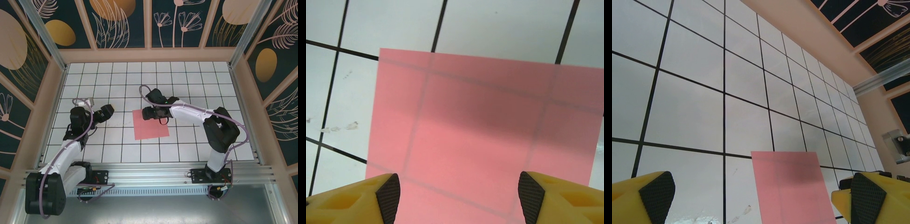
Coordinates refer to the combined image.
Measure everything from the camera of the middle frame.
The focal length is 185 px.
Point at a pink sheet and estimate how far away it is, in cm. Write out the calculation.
Pixel: (487, 126)
Endpoints: (370, 133), (594, 155)
Size in the image = √((594 - 370)² + (155 - 133)²) = 225 px
Physical size ≈ 18.9 cm
Depth = focal length · physical size / size in the image = 185 · 18.9 / 225 = 15.5 cm
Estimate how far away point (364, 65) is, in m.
0.176
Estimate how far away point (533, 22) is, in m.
0.140
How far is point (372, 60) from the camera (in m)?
0.174
